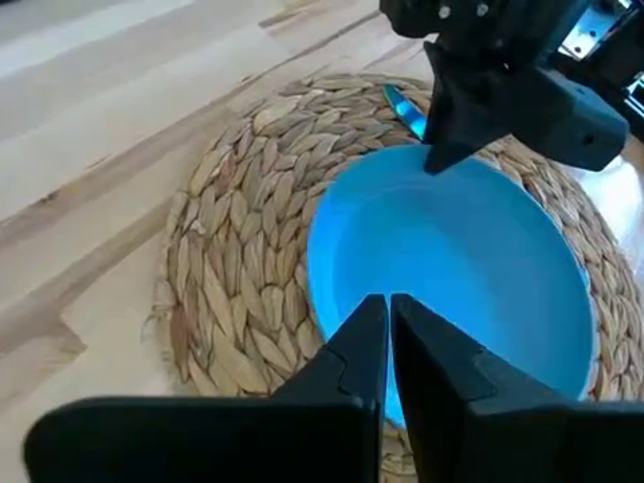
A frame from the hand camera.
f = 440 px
[request] Would you say point [46, 128] is behind point [201, 23], depth-wise, from the camera's view? Answer yes or no.
[reply] No.
[request] In this picture, how far from the camera is point [173, 262]?
[reply] Around 25.2 centimeters.
[request] what depth is point [454, 305] at
[reply] Around 28.6 centimeters.
[request] Say the depth of point [377, 172].
[reply] Around 29.1 centimeters.
[request] What's the distance from my viewpoint to point [125, 193]?
[reply] Around 27.3 centimeters.
[request] Give the depth of point [189, 238] relative to the camera.
[reply] Around 26.1 centimeters.
